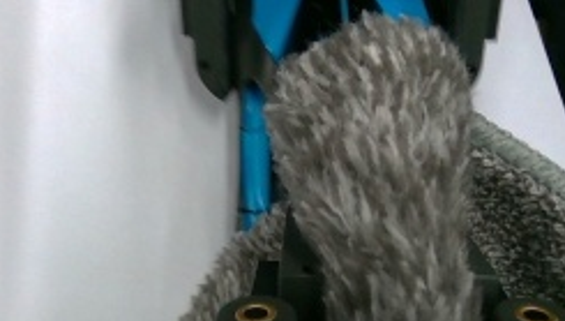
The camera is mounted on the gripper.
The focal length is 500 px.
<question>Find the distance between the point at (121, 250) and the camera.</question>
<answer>Approx. 15.6 cm</answer>
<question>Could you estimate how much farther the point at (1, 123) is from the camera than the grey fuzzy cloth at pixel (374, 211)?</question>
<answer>Approx. 9.9 cm</answer>
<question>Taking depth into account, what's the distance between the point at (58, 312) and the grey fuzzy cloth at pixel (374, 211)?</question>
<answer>Approx. 11.5 cm</answer>
